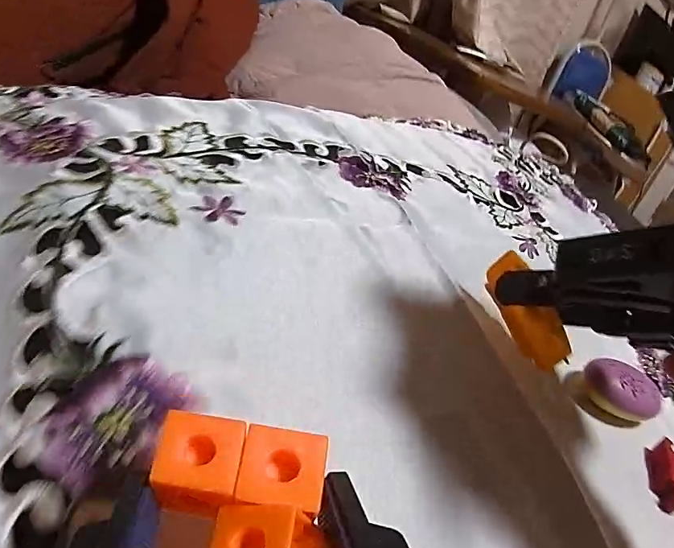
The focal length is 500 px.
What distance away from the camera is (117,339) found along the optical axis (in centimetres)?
17.5

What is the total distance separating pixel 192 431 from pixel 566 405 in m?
0.235

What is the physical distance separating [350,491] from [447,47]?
4.025 feet

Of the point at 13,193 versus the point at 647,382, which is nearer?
the point at 13,193

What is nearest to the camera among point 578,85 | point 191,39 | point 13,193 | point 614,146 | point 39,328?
point 39,328

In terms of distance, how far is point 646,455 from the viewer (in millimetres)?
264

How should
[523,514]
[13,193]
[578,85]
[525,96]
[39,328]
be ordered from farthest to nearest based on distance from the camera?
[578,85], [525,96], [13,193], [523,514], [39,328]

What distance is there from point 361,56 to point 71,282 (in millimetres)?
584

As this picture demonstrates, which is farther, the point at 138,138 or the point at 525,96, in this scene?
the point at 525,96

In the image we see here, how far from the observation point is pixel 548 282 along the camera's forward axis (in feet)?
0.773

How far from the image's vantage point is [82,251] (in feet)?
0.665

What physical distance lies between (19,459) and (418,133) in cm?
49.0

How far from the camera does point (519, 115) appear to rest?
4.481 ft

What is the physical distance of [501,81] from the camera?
1.024 meters

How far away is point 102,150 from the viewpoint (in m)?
0.280

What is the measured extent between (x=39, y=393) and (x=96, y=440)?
30mm

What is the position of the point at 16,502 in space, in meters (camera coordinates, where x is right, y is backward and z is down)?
(-0.097, -0.116, 0.068)

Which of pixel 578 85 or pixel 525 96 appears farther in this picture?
pixel 578 85

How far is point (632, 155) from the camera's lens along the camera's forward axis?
1635mm

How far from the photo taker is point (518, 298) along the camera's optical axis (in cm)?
25.6

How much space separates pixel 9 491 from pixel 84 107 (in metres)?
0.293

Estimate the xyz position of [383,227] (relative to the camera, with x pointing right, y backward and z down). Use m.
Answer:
(0.031, -0.325, -0.031)

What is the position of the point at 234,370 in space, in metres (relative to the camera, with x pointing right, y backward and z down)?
(-0.040, -0.188, 0.038)
